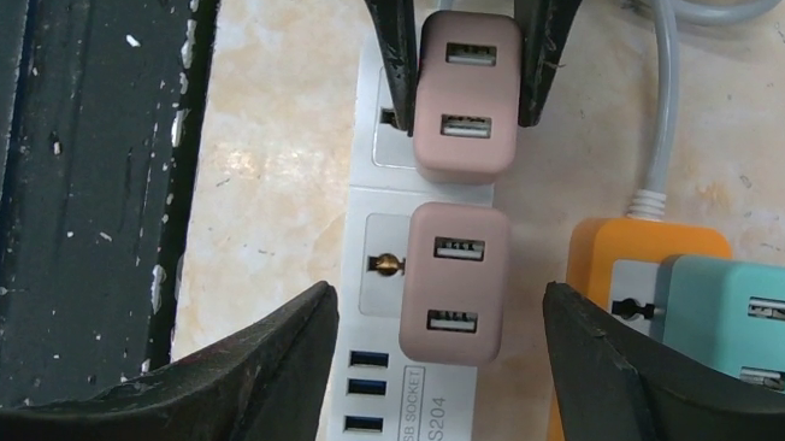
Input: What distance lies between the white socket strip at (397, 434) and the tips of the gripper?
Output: ~5.8 cm
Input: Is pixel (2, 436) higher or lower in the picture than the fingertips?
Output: lower
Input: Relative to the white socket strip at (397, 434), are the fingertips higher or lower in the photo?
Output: higher
